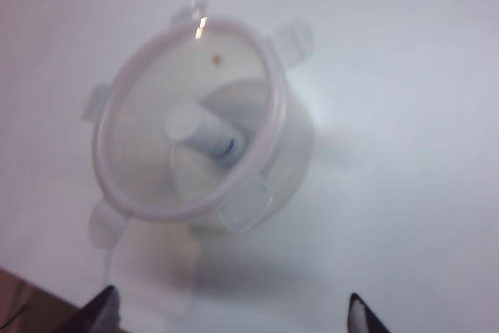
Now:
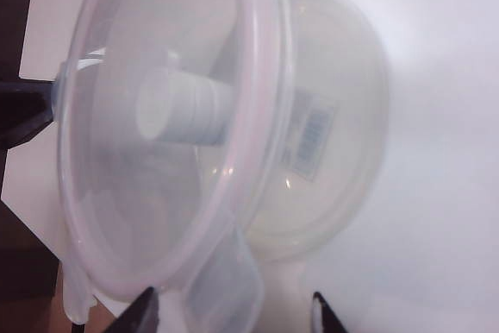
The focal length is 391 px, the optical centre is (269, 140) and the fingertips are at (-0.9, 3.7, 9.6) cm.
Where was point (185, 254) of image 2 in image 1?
[226, 187]
